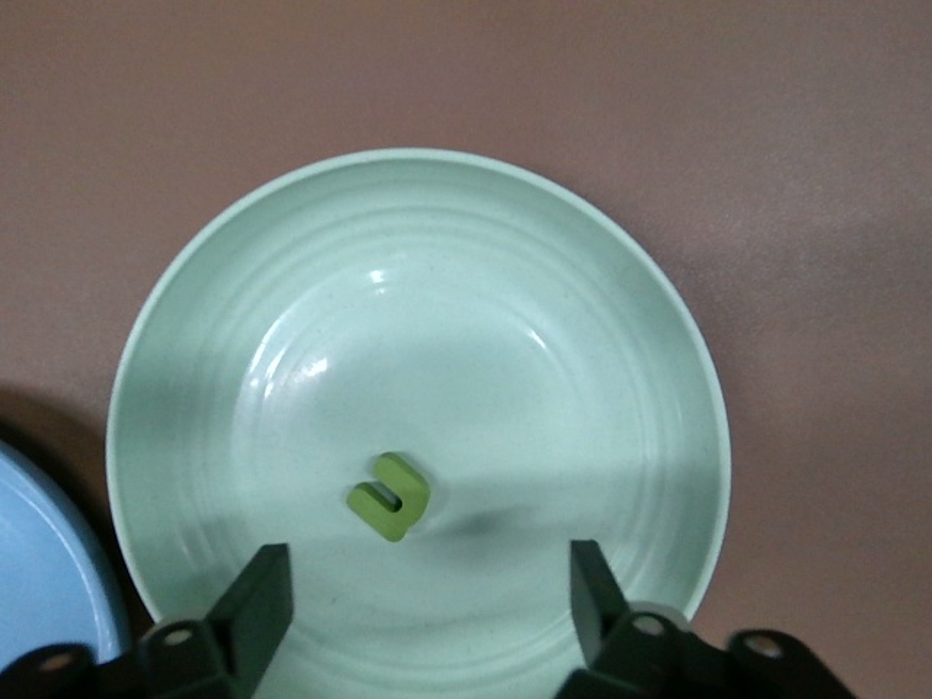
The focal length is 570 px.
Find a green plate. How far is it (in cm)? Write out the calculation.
Location: (431, 309)
Opposite edges: (109, 424), (725, 424)
Size in the image = 725 − 109 = 616 px
Actual size ≈ 19.4 cm
Distance = focal length × actual size / size in the image = 570 × 19.4 / 616 = 18.0 cm
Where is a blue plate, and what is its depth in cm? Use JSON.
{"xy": [60, 597], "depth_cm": 21.1}
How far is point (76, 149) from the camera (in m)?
0.209
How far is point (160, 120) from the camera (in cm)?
20.5
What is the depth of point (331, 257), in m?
0.194
